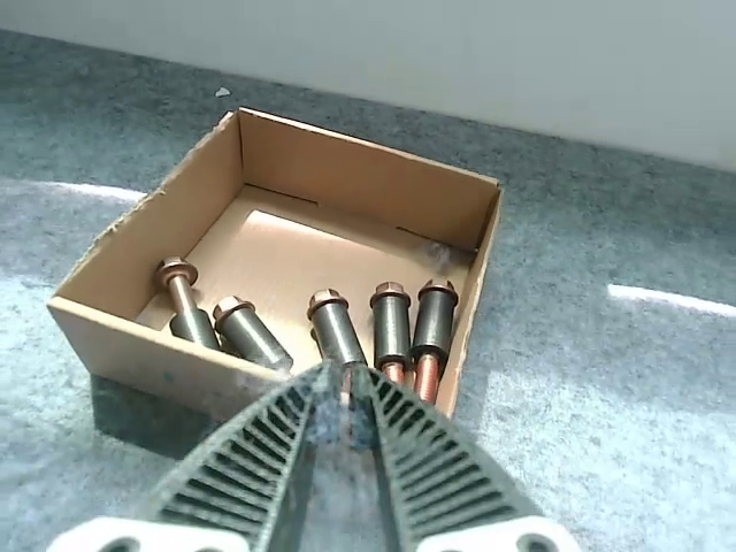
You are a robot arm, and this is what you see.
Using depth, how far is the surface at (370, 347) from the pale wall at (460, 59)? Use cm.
24.0 centimeters
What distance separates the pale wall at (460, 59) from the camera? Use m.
0.381 meters
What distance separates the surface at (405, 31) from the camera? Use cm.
37.3 centimeters
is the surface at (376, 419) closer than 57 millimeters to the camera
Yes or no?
No
